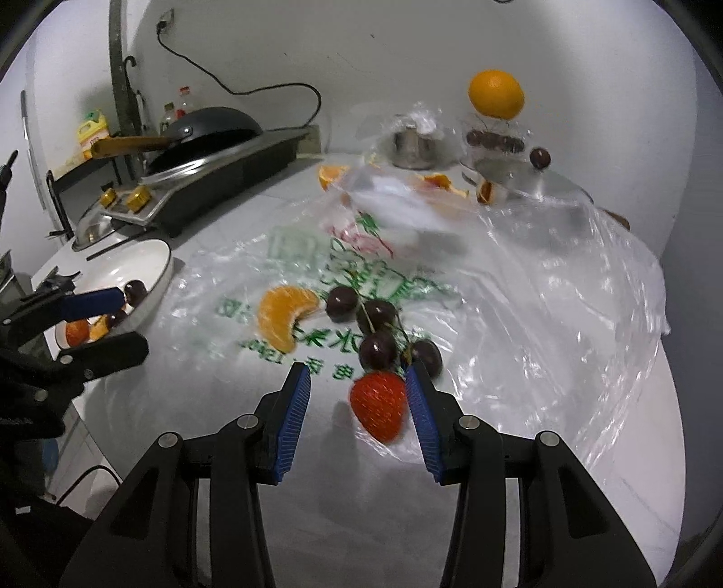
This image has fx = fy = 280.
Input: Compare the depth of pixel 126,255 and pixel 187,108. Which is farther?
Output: Pixel 187,108
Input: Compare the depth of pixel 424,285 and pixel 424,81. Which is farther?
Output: Pixel 424,81
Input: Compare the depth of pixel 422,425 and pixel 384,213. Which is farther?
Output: Pixel 384,213
